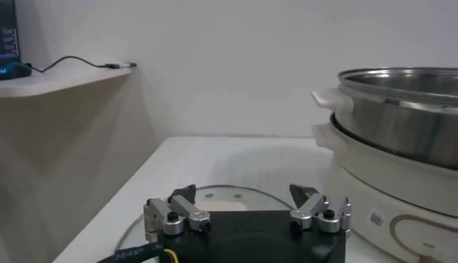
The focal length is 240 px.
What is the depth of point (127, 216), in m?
0.397
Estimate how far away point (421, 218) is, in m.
0.260
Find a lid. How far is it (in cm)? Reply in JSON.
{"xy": [426, 85], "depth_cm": 41.6}
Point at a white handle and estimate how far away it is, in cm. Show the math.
Position in the image: (331, 99)
Edges: (313, 99), (352, 101)
Span in pixels = √((352 − 313)² + (101 − 99)²) = 39 px
Real span ≈ 5.2 cm
Distance from the camera = focal length × real span ÷ span in pixels = 240 × 5.2 ÷ 39 = 32.0 cm
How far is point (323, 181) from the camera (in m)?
0.474
